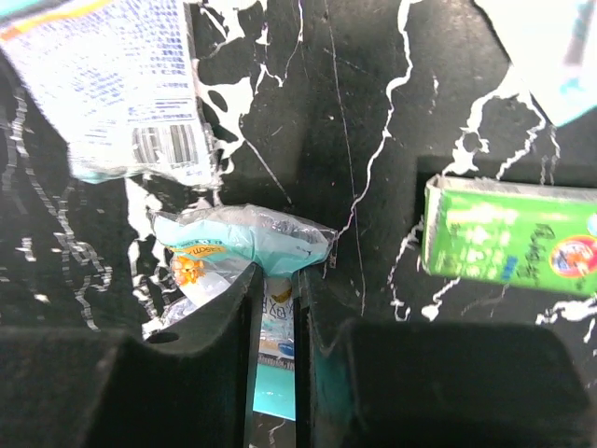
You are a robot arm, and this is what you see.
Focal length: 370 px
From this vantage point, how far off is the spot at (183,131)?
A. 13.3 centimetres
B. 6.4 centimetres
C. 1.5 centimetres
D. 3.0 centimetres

A

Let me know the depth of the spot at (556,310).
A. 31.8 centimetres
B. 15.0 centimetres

B

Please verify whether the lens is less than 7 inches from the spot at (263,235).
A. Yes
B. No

A

